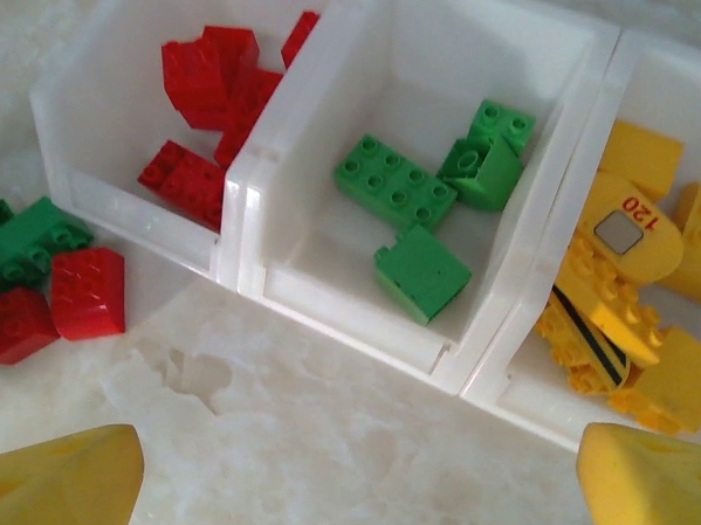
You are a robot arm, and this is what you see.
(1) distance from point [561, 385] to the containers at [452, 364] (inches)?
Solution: I'd say 2.9 in.
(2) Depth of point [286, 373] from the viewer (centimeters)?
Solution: Looks like 25.2 cm.
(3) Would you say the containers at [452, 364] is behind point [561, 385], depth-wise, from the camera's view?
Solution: no
